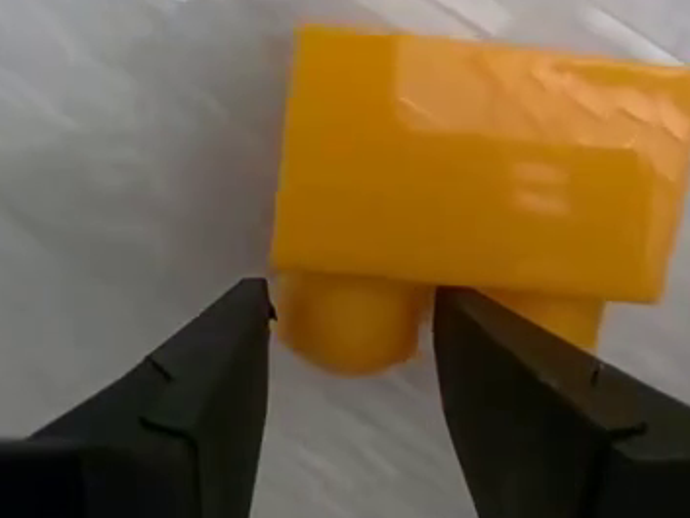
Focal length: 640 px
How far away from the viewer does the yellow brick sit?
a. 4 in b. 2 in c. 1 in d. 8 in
a. 4 in
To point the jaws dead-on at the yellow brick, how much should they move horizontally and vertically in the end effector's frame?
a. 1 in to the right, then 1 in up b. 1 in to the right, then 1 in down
a. 1 in to the right, then 1 in up
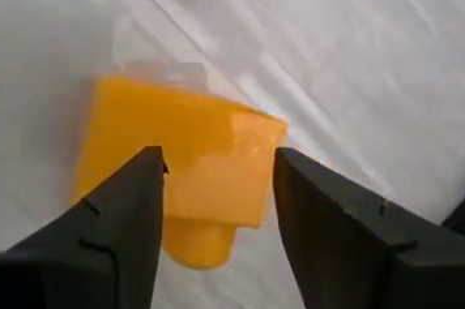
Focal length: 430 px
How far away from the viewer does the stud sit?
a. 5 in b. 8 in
a. 5 in
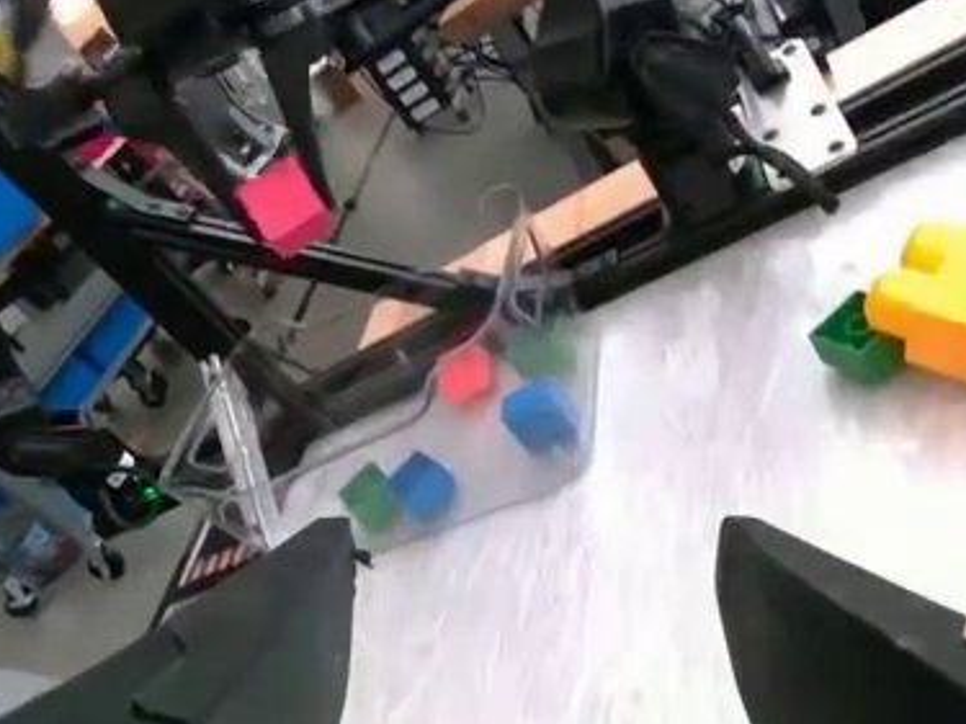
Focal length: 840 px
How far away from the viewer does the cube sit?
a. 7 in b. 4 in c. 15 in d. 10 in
c. 15 in
